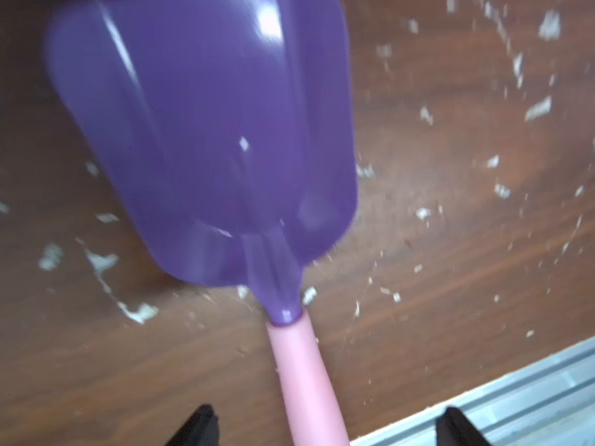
- Say whether the purple shovel seen at x=202, y=72 is less than 60 millimetres from the pincer tips.
Options: No | Yes
- No
